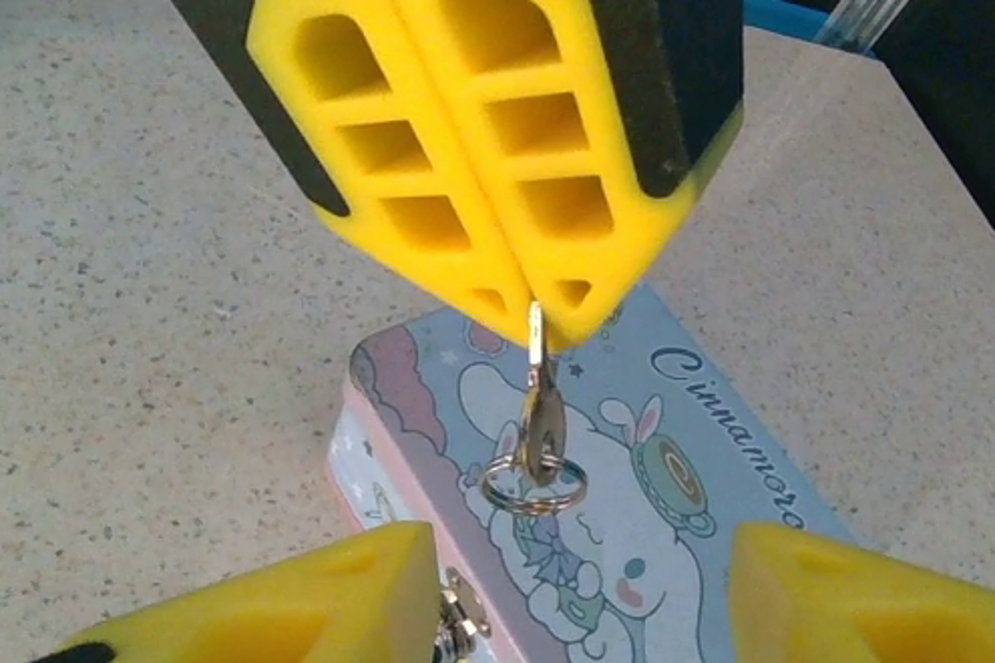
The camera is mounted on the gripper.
Horizontal and vertical move so the jaws point at the pale lilac cartoon-printed rectangular tin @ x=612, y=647, in millimeters? Roughly is fine. Return JSON. Positive means right and down. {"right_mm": 10, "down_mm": 124}
Tell me how much farther the gripper must advance to line up with the pale lilac cartoon-printed rectangular tin. In millimeters, please. Roughly is fine. Return JSON. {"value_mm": 85}
